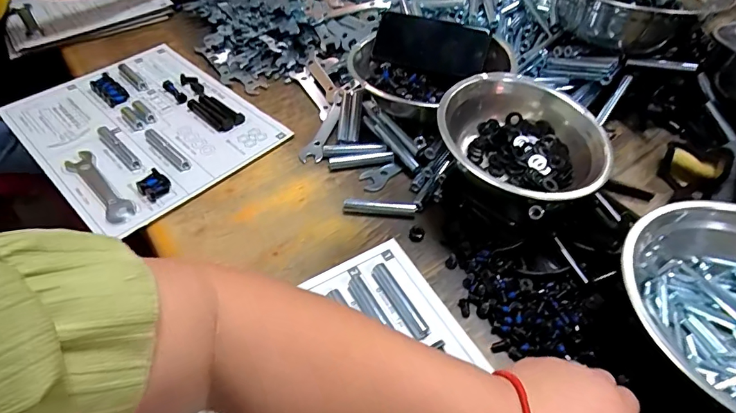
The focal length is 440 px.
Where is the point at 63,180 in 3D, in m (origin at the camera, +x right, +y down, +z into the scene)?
(-0.399, -0.034, 0.571)

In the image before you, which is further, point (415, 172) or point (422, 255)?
point (415, 172)

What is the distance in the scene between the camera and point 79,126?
2.119 feet

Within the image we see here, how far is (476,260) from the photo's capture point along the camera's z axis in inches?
18.55

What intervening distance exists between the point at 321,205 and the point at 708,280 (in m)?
0.409

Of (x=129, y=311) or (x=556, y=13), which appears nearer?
(x=129, y=311)

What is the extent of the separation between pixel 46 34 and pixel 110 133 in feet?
1.127

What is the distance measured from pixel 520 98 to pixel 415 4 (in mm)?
366

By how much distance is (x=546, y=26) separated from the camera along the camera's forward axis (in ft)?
2.441

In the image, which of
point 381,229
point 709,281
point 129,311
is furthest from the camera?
point 381,229

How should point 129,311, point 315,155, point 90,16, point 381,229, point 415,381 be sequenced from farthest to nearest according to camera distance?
point 90,16 → point 315,155 → point 381,229 → point 415,381 → point 129,311

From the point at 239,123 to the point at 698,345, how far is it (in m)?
0.591

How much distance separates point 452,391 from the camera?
28.5 cm

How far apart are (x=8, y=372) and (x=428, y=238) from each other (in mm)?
407

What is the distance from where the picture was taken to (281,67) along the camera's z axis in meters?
0.745

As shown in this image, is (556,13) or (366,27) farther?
(366,27)

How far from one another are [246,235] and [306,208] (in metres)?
0.080

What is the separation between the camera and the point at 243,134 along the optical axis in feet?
2.060

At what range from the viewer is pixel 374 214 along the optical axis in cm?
53.2

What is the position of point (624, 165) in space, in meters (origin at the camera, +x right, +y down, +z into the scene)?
(0.349, -0.056, 0.594)

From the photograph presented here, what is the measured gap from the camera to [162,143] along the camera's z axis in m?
0.603

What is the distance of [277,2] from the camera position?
80.9 cm

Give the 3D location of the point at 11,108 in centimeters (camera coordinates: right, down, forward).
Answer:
(-53.7, -14.7, 65.7)
